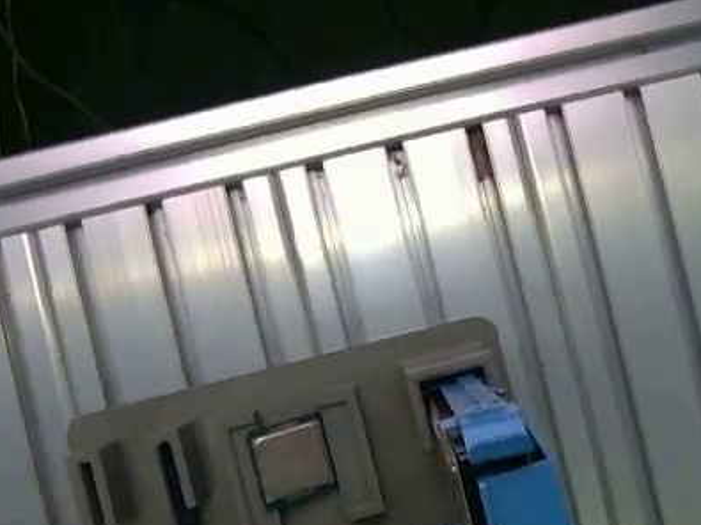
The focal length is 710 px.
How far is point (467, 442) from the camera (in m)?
0.181
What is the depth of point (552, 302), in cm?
34.4
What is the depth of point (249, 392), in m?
0.330
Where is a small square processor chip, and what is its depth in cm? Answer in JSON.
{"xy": [295, 460], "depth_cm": 32.1}
